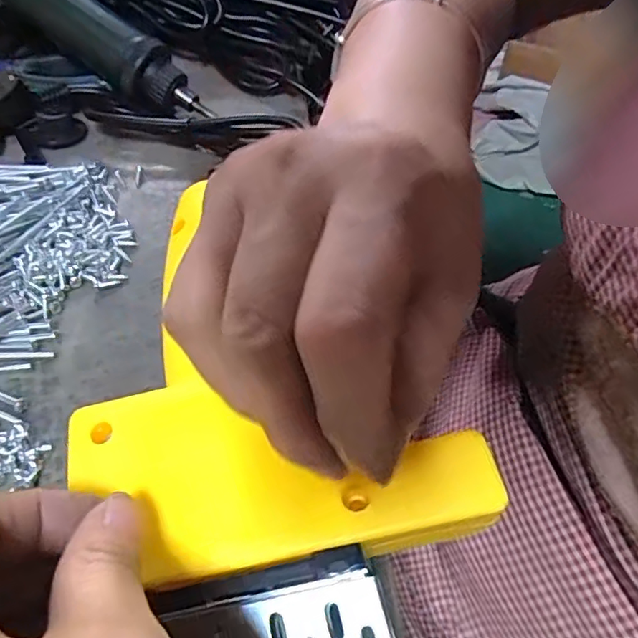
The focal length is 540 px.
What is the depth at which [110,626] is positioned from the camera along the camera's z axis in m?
0.097

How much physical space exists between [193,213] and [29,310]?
106 mm

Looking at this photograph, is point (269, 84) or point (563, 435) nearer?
point (563, 435)

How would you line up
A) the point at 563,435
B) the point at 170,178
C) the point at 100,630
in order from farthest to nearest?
the point at 170,178 → the point at 563,435 → the point at 100,630

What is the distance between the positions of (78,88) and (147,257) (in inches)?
6.73

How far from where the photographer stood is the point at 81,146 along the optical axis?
34.6 cm

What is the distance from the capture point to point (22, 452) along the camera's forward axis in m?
0.212

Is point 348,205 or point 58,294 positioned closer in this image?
point 348,205

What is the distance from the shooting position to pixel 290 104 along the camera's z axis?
0.382 metres

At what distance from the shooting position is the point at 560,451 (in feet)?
0.943

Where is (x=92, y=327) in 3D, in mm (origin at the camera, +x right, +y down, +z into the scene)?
(-112, 4, 255)

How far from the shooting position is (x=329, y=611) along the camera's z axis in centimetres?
15.4

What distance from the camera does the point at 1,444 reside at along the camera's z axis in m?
0.213

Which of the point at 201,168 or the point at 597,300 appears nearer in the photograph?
the point at 597,300

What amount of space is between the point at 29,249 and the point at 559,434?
29.0 cm

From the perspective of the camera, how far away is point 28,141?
34.2 cm

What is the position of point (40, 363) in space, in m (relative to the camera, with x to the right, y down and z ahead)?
(-0.131, 0.021, 0.242)

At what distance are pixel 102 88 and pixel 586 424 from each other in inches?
14.09

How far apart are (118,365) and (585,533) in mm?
239

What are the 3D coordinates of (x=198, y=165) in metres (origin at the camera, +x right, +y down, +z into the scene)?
(-0.078, -0.099, 0.338)

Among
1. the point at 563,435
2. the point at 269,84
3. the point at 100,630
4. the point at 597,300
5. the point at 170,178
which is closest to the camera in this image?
the point at 100,630

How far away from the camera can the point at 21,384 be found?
23.6cm

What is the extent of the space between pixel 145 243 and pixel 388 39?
16.0cm
